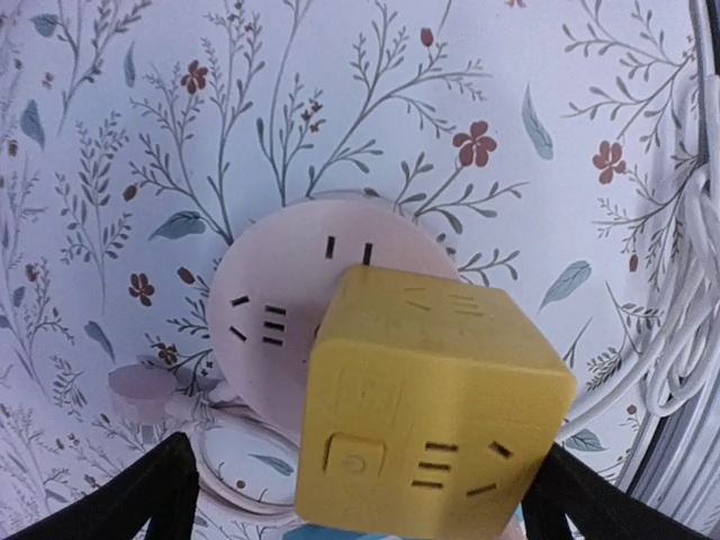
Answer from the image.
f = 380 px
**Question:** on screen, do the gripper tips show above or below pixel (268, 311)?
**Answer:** The gripper tips appear below pixel (268, 311) in the image.

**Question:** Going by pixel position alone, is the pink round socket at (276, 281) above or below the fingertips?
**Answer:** In the image, the pink round socket at (276, 281) is above the fingertips.

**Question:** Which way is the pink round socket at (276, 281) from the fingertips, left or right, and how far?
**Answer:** Should be 3 centimetres left.

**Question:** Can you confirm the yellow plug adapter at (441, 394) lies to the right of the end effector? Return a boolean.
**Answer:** true

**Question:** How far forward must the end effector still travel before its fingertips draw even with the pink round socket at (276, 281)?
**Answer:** Approx. 6 centimetres.

